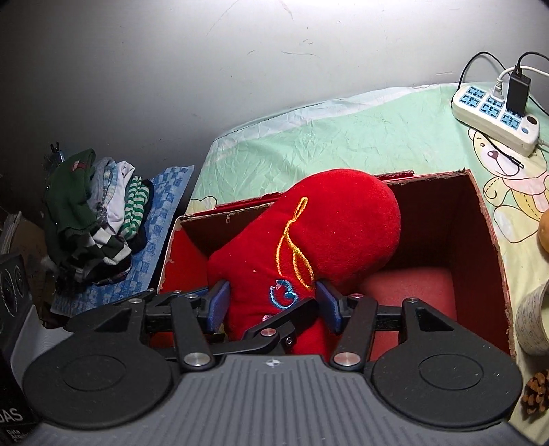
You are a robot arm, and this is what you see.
extra camera distance the point at (306,21) compared to the red plush seen at (308,239): 0.20 m
extra camera distance the point at (267,126) compared to the box seen at (493,239): 0.40 m
extra camera distance the point at (176,72) compared to the point at (252,288): 0.32 m
extra camera distance the point at (382,242) compared to the point at (381,369): 0.10 m
the point at (313,237) camera depth: 0.16 m
dist the red plush seen at (308,239) to the box seen at (493,239): 0.14 m
